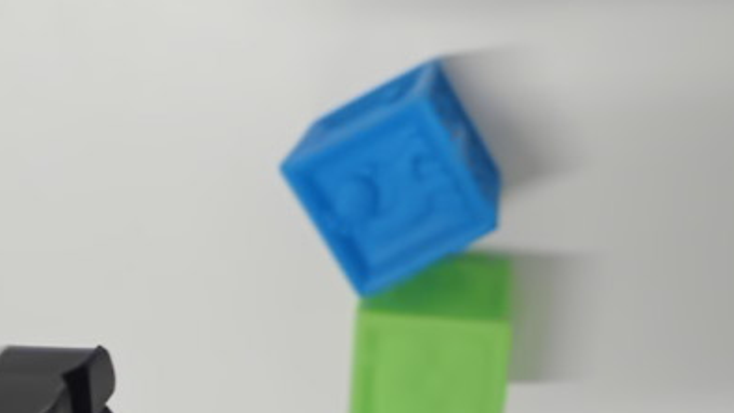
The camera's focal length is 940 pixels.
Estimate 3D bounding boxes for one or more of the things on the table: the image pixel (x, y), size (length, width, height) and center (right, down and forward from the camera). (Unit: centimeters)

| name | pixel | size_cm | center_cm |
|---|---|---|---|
| blue cube | [396, 179] | [5.7, 5.6, 5.1] | [1.3, -1.4, 33.1] |

